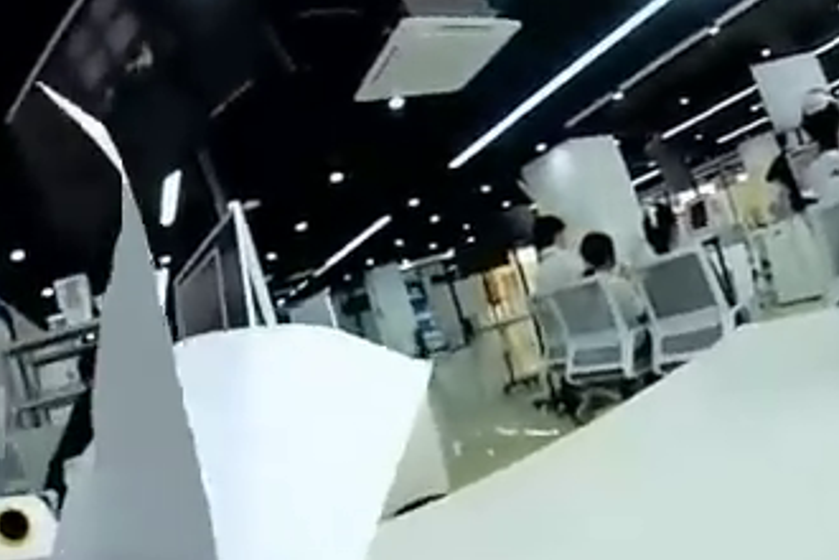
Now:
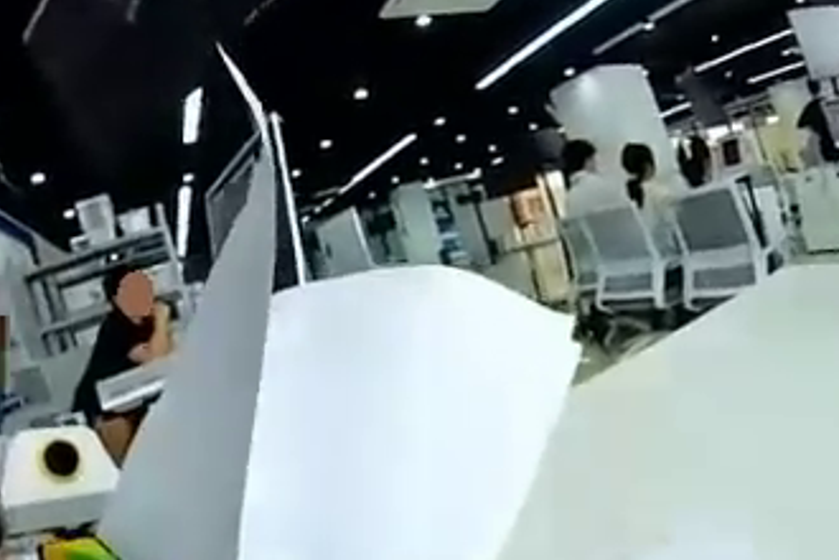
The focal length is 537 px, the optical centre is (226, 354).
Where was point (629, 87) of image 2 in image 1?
[600, 158]
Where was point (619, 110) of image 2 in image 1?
[590, 182]
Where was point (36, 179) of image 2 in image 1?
[16, 256]
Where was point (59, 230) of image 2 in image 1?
[37, 308]
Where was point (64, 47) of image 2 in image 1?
[46, 129]
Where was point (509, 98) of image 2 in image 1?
[482, 176]
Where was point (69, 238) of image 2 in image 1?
[47, 316]
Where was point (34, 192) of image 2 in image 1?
[13, 268]
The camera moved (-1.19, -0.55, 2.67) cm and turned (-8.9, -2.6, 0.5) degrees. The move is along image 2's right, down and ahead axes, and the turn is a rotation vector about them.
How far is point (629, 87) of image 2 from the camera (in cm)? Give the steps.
In image 1: (600, 158)
Lens distortion: too large to triangulate
Depth by eye: about 409.7 cm
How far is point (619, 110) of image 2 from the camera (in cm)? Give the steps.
In image 1: (590, 182)
Lens distortion: too large to triangulate
Depth by eye: about 420.9 cm
